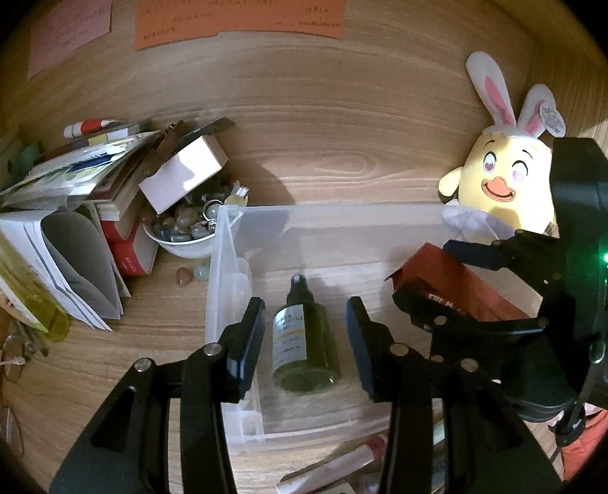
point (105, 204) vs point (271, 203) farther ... point (271, 203)
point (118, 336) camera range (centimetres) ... 16.4
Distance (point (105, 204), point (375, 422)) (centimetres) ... 26.7
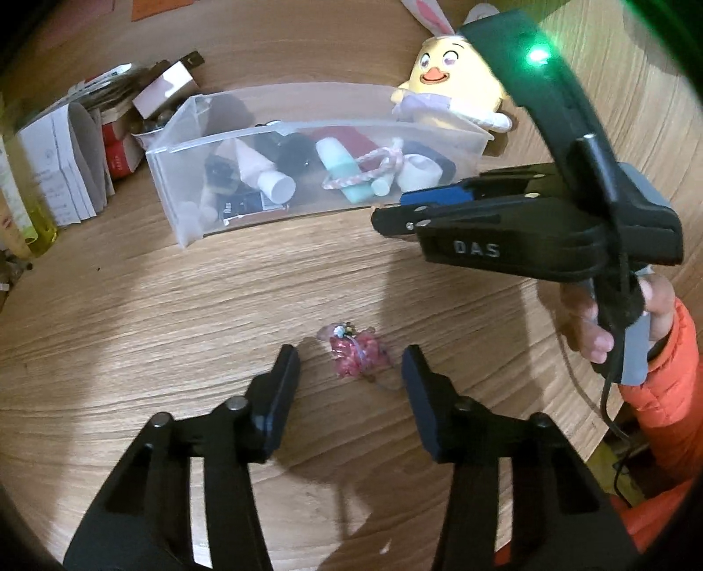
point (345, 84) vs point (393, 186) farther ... point (345, 84)
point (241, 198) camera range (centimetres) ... 16.4
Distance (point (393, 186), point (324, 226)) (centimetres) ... 6.5
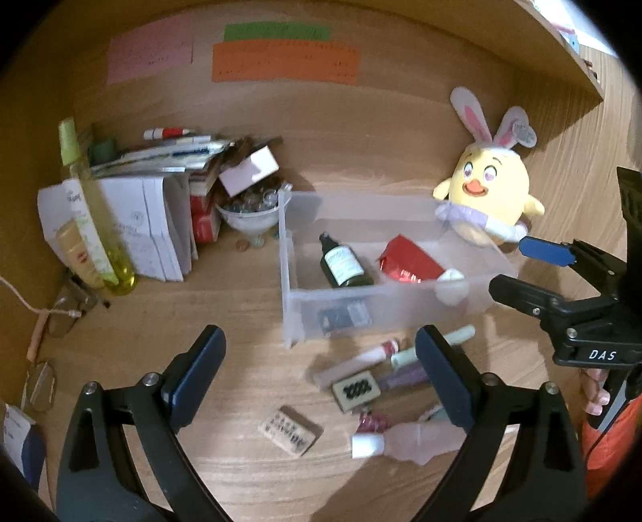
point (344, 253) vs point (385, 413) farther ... point (344, 253)
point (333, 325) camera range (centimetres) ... 21.0
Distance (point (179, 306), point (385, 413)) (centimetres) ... 23.6
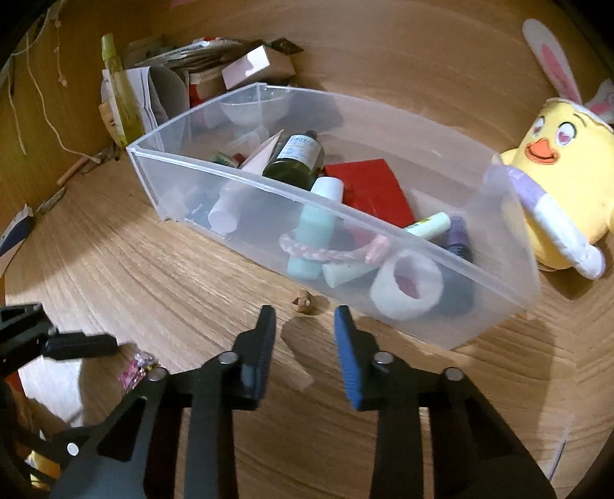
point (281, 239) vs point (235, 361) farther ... point (281, 239)
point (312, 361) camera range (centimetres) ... 12.1
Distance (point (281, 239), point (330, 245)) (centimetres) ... 2.9
